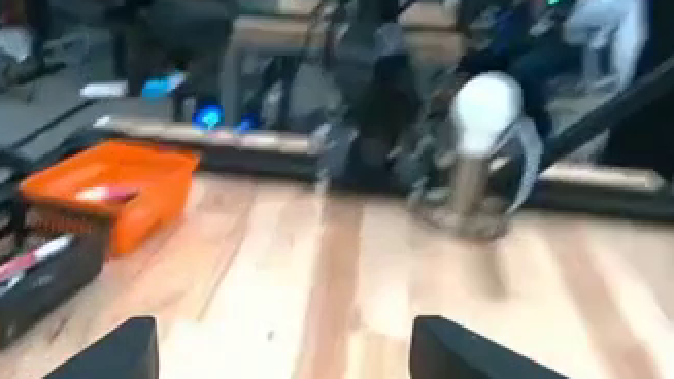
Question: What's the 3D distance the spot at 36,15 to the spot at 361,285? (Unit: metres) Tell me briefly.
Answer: Best guess: 4.246m.

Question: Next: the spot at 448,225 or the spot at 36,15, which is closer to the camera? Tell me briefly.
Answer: The spot at 448,225 is nearer.

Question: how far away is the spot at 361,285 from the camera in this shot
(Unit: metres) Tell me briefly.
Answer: The depth is 0.583m.

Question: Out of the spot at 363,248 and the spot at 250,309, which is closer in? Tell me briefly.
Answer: Should be the spot at 250,309.

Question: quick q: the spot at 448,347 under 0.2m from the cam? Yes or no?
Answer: yes

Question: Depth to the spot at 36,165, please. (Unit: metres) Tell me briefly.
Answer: Depth: 0.707m.

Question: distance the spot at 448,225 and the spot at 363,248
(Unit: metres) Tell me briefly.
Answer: Roughly 0.099m.

